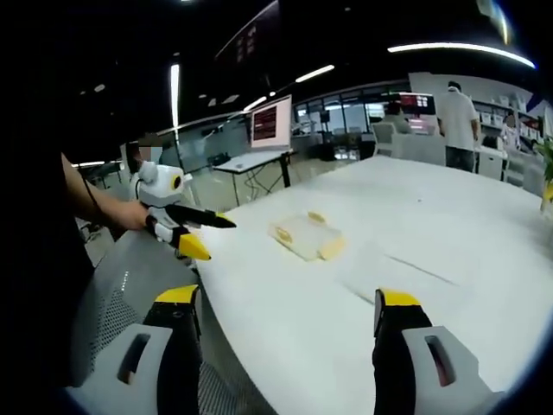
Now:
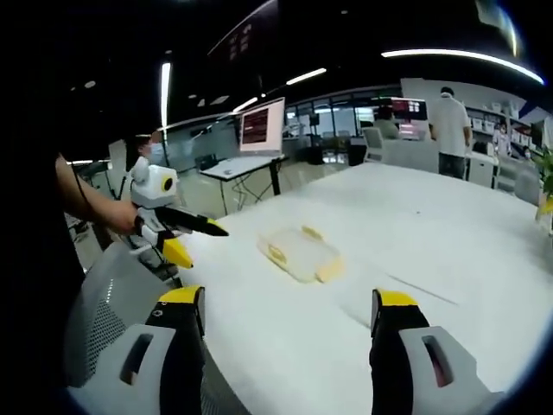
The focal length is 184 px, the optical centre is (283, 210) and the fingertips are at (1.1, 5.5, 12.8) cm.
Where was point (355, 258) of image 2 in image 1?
[357, 240]
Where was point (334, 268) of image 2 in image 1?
[337, 248]
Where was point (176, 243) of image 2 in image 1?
[193, 237]
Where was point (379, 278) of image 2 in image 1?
[381, 260]
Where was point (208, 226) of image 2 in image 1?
[217, 220]
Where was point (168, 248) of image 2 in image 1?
[184, 243]
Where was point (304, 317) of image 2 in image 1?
[307, 290]
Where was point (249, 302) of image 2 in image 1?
[257, 279]
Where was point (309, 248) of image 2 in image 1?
[315, 232]
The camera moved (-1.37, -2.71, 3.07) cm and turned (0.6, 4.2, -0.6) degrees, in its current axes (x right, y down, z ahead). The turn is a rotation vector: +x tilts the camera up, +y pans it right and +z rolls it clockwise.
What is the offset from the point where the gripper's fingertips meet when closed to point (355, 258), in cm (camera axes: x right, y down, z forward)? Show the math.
In image 1: (357, 240)
Lens distortion: too large to triangulate
Depth ≈ 33.3 cm
Right of the camera ≈ 14.2 cm
Down from the camera ≈ 9.4 cm
Offset = (right, down, depth) − fingertips = (14.2, 9.4, 33.3) − (1.1, 5.5, 12.8) = (13.1, 3.9, 20.5) cm
Between the fingers? no
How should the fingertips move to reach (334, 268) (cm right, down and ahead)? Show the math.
In image 1: (337, 248)
Lens distortion: too large to triangulate
Depth ≈ 31.8 cm
Right of the camera ≈ 9.5 cm
Down from the camera ≈ 10.8 cm
Offset = (right, down, depth) − fingertips = (9.5, 10.8, 31.8) − (1.1, 5.5, 12.8) = (8.4, 5.3, 19.0) cm
Between the fingers? no
